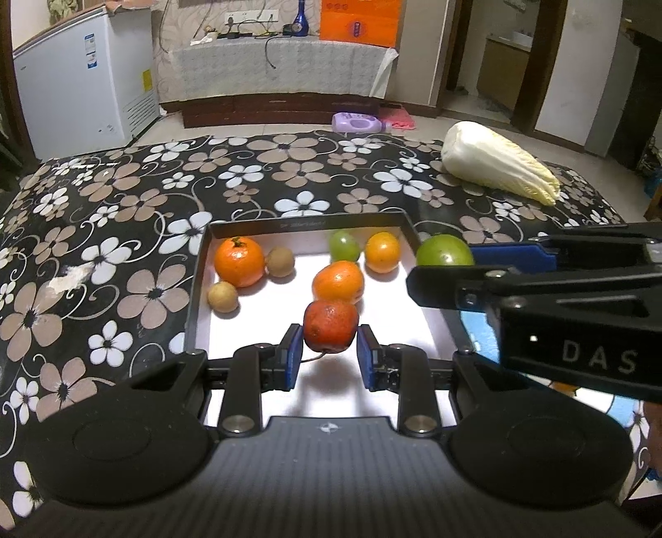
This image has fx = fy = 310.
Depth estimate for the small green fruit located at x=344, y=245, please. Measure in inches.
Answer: Looks like 10 inches.
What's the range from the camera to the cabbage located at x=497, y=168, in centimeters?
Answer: Its depth is about 37 centimeters.
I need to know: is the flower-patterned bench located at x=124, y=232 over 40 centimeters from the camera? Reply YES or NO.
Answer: NO
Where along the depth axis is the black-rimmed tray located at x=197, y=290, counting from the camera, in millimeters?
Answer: Estimated at 205 millimeters.
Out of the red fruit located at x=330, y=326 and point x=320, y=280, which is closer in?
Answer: Closer: the red fruit located at x=330, y=326
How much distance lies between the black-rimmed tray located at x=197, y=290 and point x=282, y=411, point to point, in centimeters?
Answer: Estimated: 10 centimeters.
